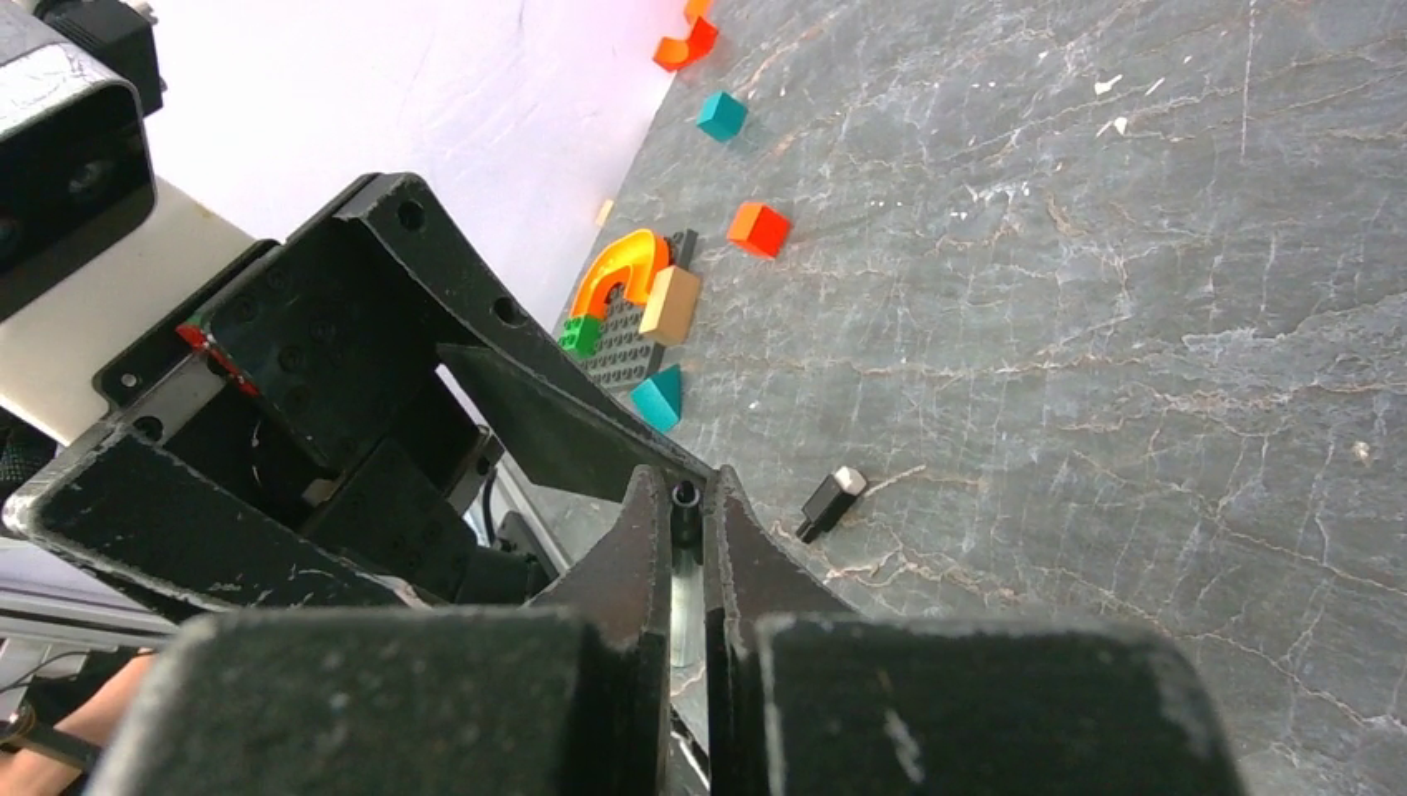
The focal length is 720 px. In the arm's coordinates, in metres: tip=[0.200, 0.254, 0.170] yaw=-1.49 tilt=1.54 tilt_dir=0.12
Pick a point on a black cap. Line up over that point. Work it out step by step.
Black cap: at (832, 499)
Going straight down, the gripper lands at: (1071, 638)
Offset right in the picture ~ -0.081 m
Offset up in the picture ~ 0.080 m
Picture right, in the arm's axes = (cos(yaw), sin(yaw)) = (cos(-1.49), sin(-1.49)) = (0.081, -0.997)
Picture up, in the arm's axes = (-sin(yaw), cos(yaw)) = (0.997, 0.081)
Move = offset right * picture right + offset up * picture up = -0.081 * (0.081, -0.997) + 0.080 * (0.997, 0.081) = (0.073, 0.087) m
New position = tip + move = (0.200, 0.254) + (0.073, 0.087) = (0.273, 0.341) m
Length of the move = sqrt(0.073**2 + 0.087**2) = 0.114 m
Lined up before moving (within 0.02 m)? 0.114 >= 0.02, so no
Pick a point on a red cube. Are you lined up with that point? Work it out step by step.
Red cube: at (759, 226)
Going straight down, the gripper lands at: (1071, 638)
Offset right in the picture ~ -0.101 m
Offset up in the picture ~ 0.274 m
Picture right, in the arm's axes = (cos(yaw), sin(yaw)) = (cos(-1.49), sin(-1.49)) = (0.081, -0.997)
Picture up, in the arm's axes = (-sin(yaw), cos(yaw)) = (0.997, 0.081)
Move = offset right * picture right + offset up * picture up = -0.101 * (0.081, -0.997) + 0.274 * (0.997, 0.081) = (0.265, 0.123) m
New position = tip + move = (0.200, 0.254) + (0.265, 0.123) = (0.465, 0.377) m
Length of the move = sqrt(0.265**2 + 0.123**2) = 0.292 m
Lined up (within 0.02 m)? 0.292 >= 0.02, so no
